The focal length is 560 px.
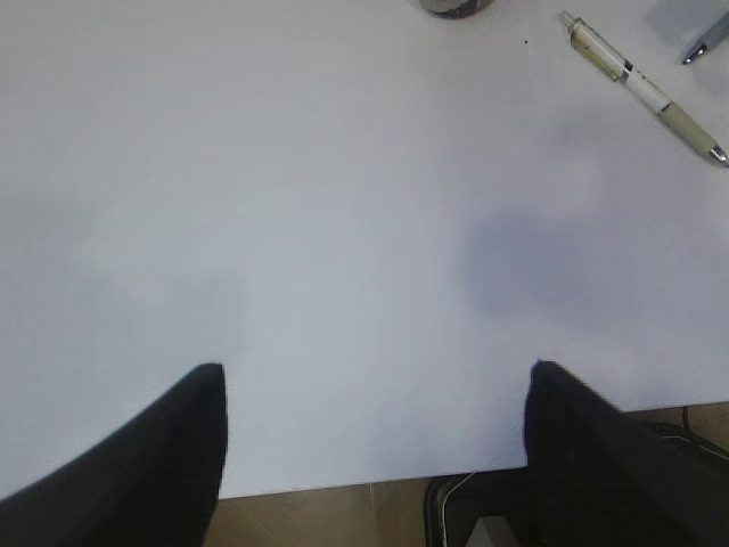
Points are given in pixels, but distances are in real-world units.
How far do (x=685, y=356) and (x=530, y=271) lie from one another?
0.337 feet

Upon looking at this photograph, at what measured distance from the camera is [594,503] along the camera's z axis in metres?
0.089

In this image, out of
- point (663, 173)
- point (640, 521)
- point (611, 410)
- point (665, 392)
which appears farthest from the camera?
point (663, 173)

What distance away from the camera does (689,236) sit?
1.170 ft

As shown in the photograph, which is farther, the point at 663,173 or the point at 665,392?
the point at 663,173

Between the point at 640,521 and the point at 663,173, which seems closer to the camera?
the point at 640,521

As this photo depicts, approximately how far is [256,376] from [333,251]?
0.093 m

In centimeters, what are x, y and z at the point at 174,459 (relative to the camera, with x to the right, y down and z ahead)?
(-3.1, 3.4, 9.2)

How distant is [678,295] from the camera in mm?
349

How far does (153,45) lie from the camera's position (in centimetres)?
41.0

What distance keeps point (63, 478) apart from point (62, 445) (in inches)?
12.82

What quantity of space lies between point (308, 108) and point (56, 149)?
17.9 centimetres

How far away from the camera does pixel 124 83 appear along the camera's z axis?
0.404 m

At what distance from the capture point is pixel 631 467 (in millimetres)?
79

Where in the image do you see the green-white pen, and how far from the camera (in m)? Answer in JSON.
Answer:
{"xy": [644, 86], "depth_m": 0.371}

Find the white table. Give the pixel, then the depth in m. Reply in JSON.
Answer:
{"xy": [341, 228], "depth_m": 0.372}

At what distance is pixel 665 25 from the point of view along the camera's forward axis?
38.9 cm

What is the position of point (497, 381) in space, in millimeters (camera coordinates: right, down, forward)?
(81, 77, 345)

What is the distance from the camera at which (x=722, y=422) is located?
13.54 inches
